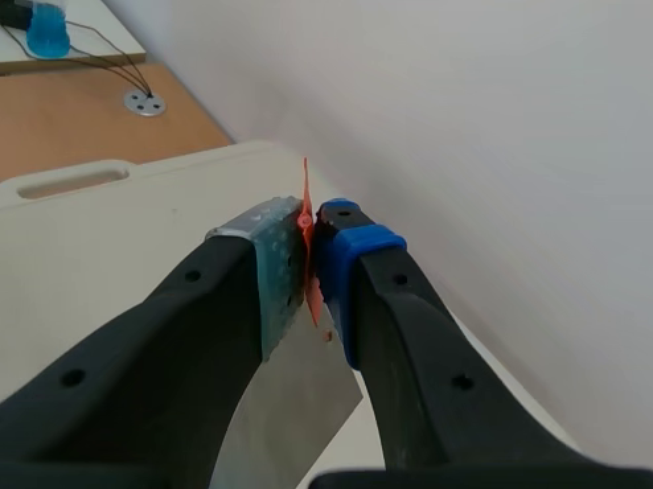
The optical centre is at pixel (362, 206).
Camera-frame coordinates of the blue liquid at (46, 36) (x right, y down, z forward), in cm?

[-55.8, -30.0, 90.4]

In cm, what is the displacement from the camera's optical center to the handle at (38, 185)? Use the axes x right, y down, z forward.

[-30.9, -1.9, 49.0]

